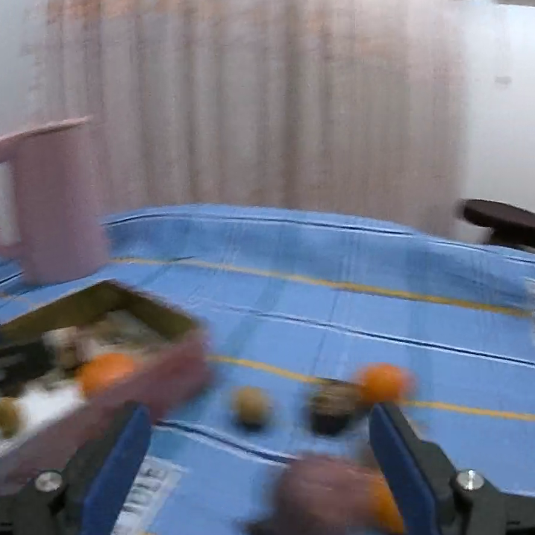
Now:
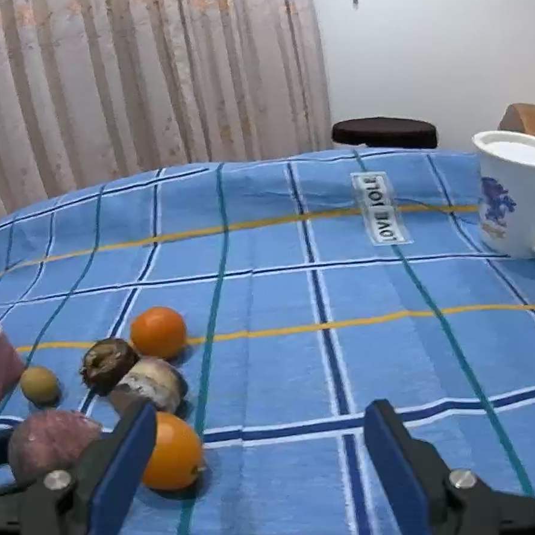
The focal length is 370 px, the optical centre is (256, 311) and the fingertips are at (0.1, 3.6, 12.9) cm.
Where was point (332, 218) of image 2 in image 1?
[506, 314]
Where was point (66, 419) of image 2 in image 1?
[339, 466]
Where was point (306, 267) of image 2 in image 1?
[489, 356]
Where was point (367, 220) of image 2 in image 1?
[534, 324]
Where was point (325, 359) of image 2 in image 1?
[513, 444]
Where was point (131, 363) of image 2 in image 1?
[365, 410]
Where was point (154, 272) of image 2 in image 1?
[352, 320]
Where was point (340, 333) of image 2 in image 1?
[521, 424]
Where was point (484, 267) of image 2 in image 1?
out of view
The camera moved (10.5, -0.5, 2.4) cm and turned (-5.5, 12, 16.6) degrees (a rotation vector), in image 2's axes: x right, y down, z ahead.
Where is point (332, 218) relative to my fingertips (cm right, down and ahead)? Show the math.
Same point in image 1: (506, 314)
Lens distortion: too large to triangulate
Depth ≈ 34.4 cm
Right of the camera ≈ 7.3 cm
Down from the camera ≈ -9.0 cm
Offset = (right, down, depth) - fingertips = (7.3, -9.0, 34.4) - (0.1, 3.6, 12.9) = (7.2, -12.6, 21.5) cm
Between the fingers? no
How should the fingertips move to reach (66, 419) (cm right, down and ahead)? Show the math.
Same point in image 1: (339, 466)
Lens distortion: too large to triangulate
Depth ≈ 14.9 cm
Right of the camera ≈ -8.8 cm
Down from the camera ≈ 4.9 cm
Offset = (right, down, depth) - fingertips = (-8.8, 4.9, 14.9) - (0.1, 3.6, 12.9) = (-8.9, 1.3, 2.0) cm
Between the fingers? no
